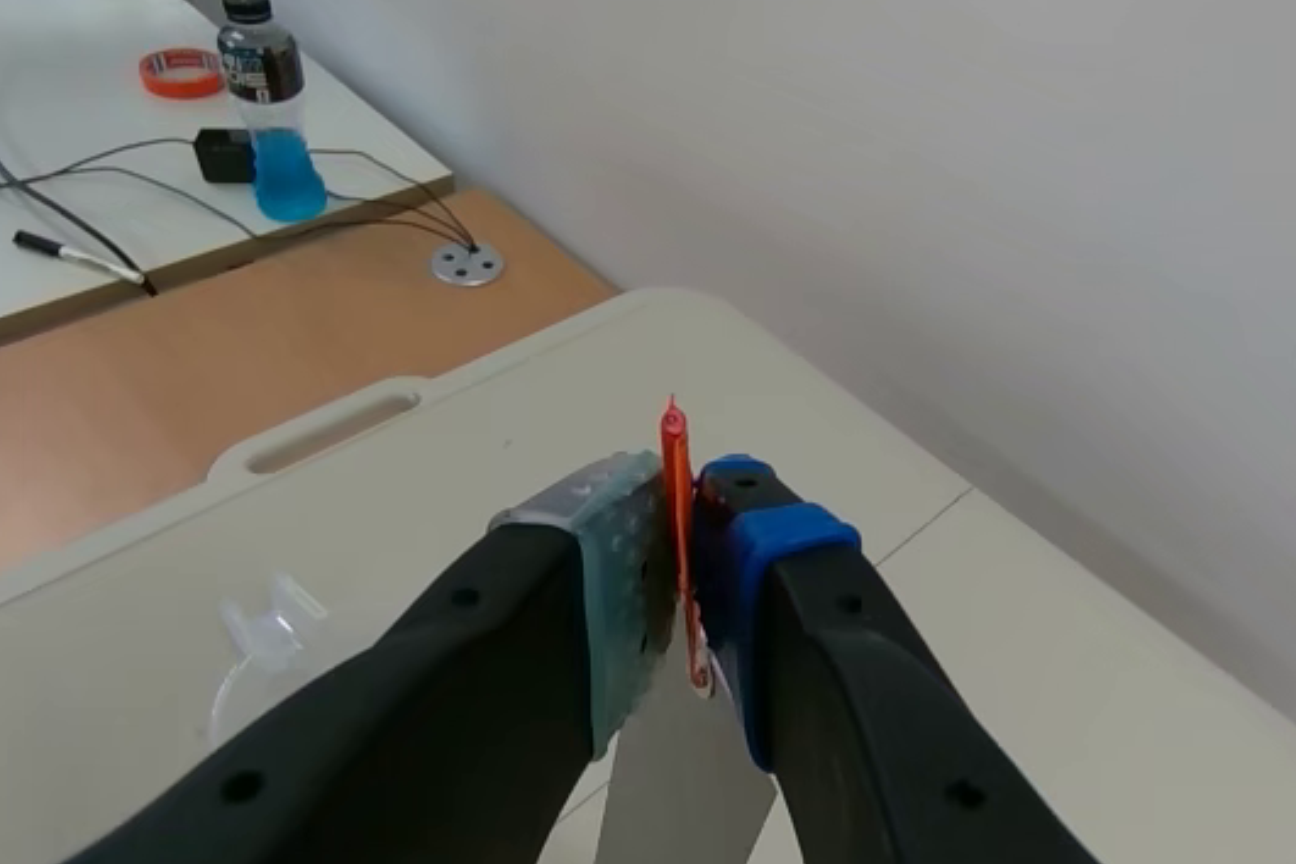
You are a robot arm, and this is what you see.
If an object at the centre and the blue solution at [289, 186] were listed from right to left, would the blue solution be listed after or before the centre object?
After.
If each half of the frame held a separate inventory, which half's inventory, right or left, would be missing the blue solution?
Right.
